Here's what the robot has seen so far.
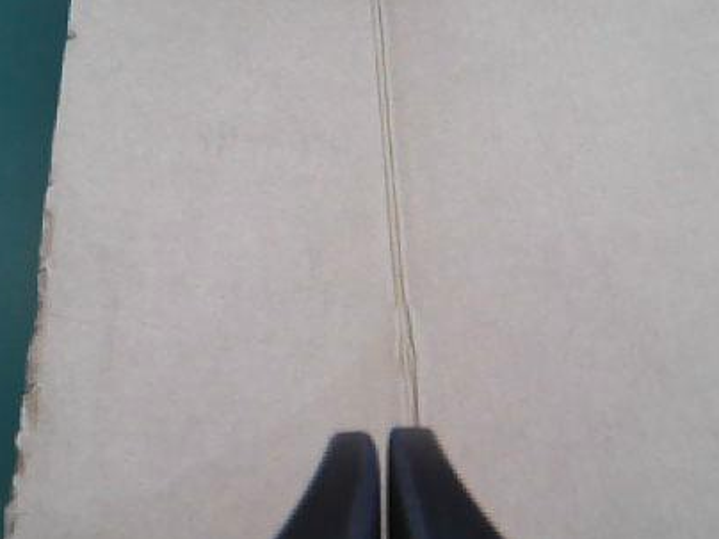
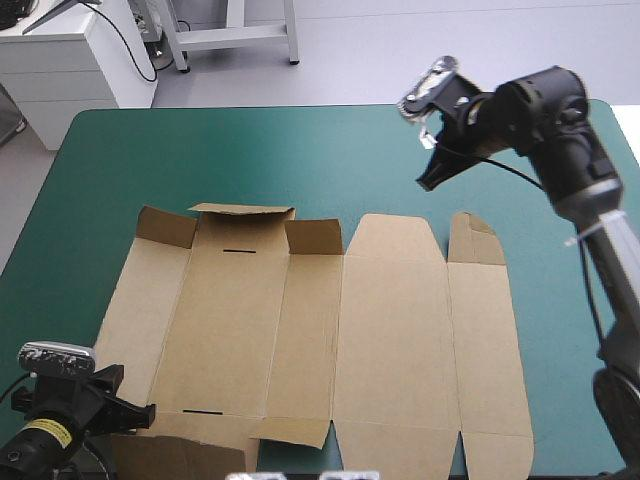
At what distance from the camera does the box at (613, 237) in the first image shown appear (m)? Looks like 0.249 metres.
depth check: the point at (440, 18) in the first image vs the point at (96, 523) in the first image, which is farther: The point at (440, 18) in the first image is the farther one.
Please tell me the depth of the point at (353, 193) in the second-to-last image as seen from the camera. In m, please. The camera is 0.261 metres from the point at (353, 193) in the second-to-last image.
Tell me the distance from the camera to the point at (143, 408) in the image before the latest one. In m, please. I'd estimate 0.240 metres.
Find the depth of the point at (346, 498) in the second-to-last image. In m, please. Estimated at 0.096 metres.
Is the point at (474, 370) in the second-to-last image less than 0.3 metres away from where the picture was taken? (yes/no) yes
